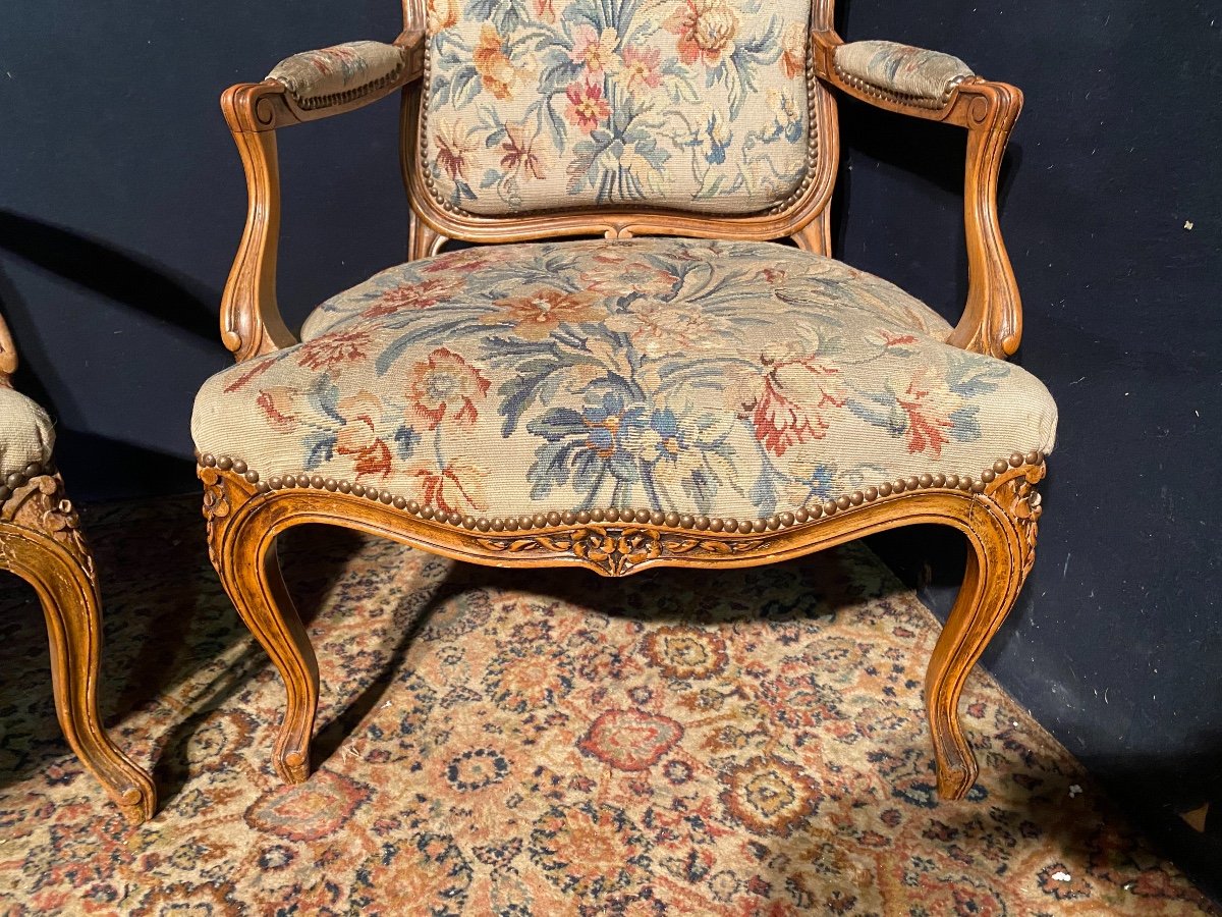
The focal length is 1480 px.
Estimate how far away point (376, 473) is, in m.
1.097
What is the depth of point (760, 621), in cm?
154.4
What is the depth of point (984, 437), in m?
1.093
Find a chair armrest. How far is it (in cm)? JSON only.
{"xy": [261, 163], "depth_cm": 120.6}
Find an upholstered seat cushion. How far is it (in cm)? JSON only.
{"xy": [625, 386], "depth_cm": 108.5}
